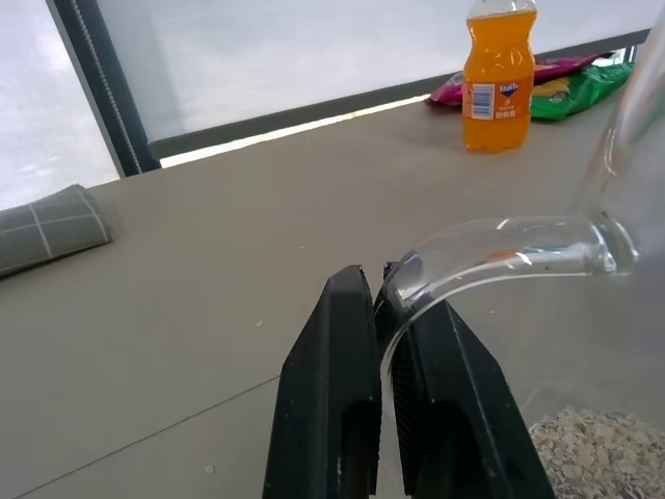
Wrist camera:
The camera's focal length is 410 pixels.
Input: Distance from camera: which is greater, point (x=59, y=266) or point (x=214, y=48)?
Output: point (x=214, y=48)
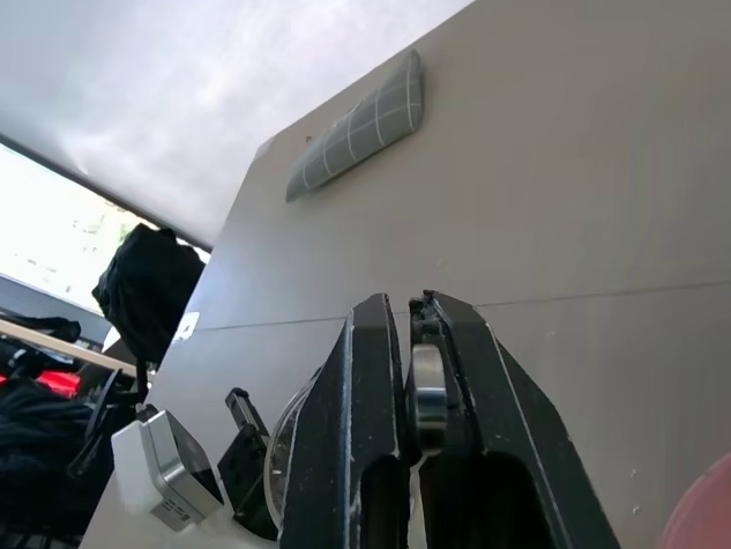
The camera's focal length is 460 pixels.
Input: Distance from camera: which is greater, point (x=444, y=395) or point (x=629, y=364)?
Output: point (x=629, y=364)
